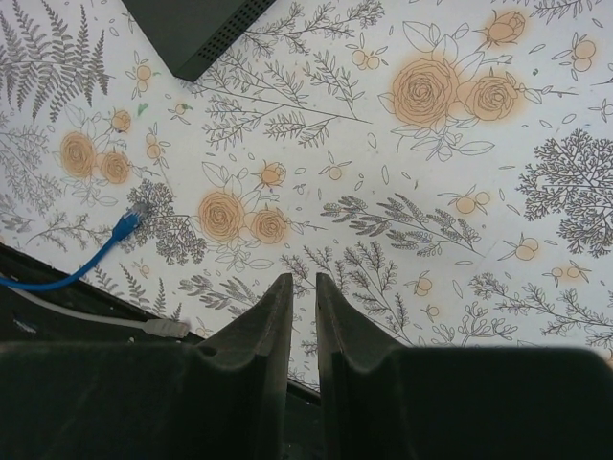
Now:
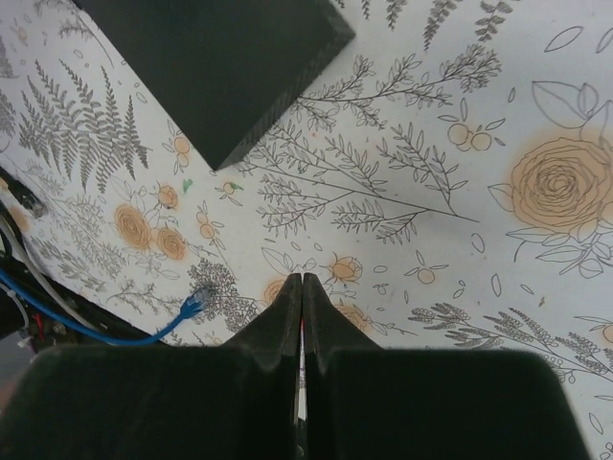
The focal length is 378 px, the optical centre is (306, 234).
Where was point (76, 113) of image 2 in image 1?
[44, 45]
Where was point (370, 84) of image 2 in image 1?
[300, 22]
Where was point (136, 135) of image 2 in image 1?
[101, 65]
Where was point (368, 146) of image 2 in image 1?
[296, 68]
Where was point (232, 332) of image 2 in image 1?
[161, 255]
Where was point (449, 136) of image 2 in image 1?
[352, 59]
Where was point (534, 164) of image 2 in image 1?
[406, 77]
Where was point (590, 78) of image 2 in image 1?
[434, 20]
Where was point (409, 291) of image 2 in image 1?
[322, 189]
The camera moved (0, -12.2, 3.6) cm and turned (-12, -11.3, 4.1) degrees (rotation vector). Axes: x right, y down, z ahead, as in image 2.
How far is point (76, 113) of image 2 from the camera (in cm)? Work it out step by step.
Match in image 1: (44, 45)
Lens distortion: small
Without the rotation = (44, 45) rotated by (12, 11.3, -4.1) degrees = (103, -18)
Parallax in y = -18 - 113 = -131 px
Pixels from centre = -18 - 234 = -252 px
Depth = (focal length · move down - pixels from centre · move ahead) / parallax = (378 · (-12.2) - (-252) · 3.6) / (-131) = (-4611.6 - (-907.2)) / (-131) = -3704.4 / (-131) = 28.3 cm
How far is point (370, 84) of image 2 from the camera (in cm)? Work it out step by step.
Match in image 1: (300, 22)
Lens distortion: small
Without the rotation = (300, 22) rotated by (12, 11.3, -4.1) degrees = (359, -104)
Parallax in y = -104 - 84 = -188 px
Pixels from centre = -104 - 234 = -338 px
Depth = (focal length · move down - pixels from centre · move ahead) / parallax = (378 · (-12.2) - (-338) · 3.6) / (-188) = (-4611.6 - (-1216.8)) / (-188) = -3394.8 / (-188) = 18.1 cm
